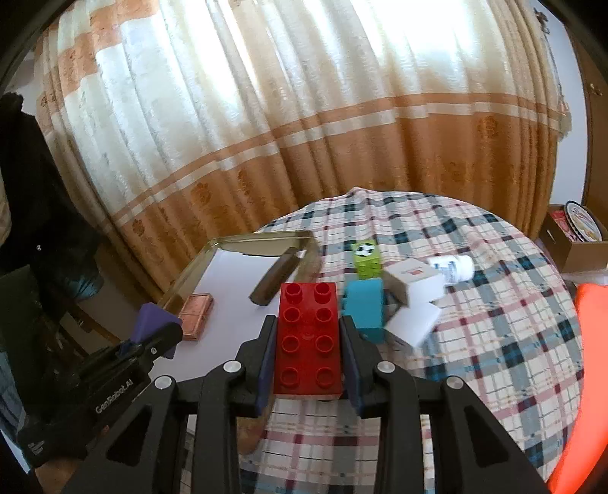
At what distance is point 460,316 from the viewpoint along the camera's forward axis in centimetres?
20.2

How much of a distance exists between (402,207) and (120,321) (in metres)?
1.54

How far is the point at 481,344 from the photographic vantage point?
16.8 cm

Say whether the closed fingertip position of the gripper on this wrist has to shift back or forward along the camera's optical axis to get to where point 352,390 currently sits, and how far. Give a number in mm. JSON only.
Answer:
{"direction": "back", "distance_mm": 52}

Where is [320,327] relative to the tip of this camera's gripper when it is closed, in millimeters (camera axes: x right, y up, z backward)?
(6, 4, 17)

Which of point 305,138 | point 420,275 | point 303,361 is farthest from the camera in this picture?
point 305,138

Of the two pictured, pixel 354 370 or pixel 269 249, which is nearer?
pixel 354 370

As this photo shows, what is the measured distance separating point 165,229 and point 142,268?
302mm

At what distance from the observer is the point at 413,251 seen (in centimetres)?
30.0

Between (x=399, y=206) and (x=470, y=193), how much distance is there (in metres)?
0.44

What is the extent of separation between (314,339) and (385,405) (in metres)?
0.05

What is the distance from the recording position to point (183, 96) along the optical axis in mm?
503

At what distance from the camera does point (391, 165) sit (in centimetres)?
52.5

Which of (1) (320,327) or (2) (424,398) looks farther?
(1) (320,327)

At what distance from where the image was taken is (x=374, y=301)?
22.4cm

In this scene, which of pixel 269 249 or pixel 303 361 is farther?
pixel 269 249

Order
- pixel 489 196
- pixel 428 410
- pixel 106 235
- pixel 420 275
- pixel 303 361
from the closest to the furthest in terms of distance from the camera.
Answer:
pixel 428 410
pixel 303 361
pixel 420 275
pixel 489 196
pixel 106 235

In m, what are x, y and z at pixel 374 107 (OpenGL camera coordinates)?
(0.158, 0.360, -0.443)

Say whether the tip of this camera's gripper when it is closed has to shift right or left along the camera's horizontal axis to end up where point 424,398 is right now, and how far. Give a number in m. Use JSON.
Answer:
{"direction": "right", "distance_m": 0.040}

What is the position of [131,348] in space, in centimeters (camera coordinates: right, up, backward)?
(-12.7, -6.3, -12.6)

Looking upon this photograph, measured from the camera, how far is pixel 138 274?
0.97m

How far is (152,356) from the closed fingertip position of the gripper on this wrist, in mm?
120

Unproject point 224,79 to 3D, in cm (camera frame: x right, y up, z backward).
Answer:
(-22.4, 49.9, -46.6)

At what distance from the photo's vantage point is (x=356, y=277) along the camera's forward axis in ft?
0.98

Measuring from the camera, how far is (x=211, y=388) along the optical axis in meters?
0.06

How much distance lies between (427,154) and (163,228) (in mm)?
1006

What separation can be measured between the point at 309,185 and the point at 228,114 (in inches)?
12.82
